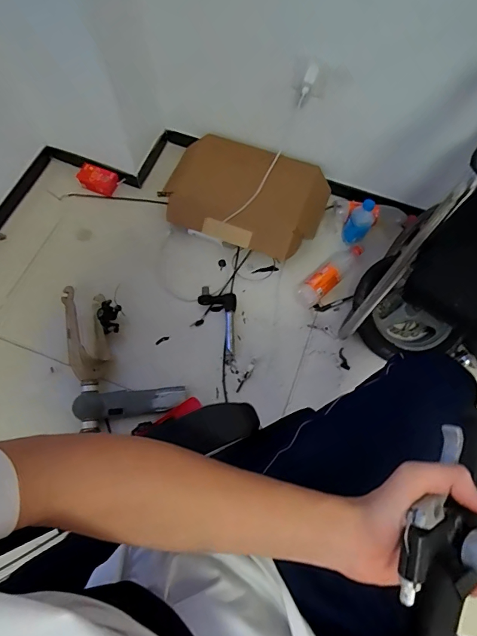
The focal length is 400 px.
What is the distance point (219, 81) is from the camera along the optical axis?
1089 mm

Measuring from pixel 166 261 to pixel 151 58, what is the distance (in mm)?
481

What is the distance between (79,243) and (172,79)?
19.74 inches

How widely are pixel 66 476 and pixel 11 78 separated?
33.99 inches

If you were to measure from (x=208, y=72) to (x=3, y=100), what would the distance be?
48.6cm

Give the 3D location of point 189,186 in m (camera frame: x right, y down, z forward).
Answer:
(-0.148, -0.395, 1.212)

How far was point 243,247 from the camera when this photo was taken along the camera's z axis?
1148 mm

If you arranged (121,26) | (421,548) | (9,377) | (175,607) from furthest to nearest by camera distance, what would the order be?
(9,377), (121,26), (175,607), (421,548)

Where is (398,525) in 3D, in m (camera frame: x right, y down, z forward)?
(0.113, 0.147, 0.287)

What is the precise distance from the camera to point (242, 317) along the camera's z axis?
1089 millimetres

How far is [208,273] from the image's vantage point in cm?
111.8

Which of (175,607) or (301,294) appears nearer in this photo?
(175,607)

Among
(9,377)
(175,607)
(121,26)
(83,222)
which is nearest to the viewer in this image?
(175,607)

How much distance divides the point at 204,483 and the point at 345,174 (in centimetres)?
113.6

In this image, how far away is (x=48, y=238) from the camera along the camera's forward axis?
3.793ft

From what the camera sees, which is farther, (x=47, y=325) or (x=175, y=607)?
(x=47, y=325)

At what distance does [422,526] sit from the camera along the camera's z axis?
0.906ft

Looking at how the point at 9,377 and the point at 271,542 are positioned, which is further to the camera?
the point at 9,377

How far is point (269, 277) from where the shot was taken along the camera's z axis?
1149 millimetres

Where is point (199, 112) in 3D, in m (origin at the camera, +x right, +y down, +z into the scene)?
(-0.116, -0.607, 1.195)

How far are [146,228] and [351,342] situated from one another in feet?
2.195

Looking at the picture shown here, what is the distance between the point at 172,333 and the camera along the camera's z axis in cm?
106.4

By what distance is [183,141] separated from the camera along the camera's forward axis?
1.302 m
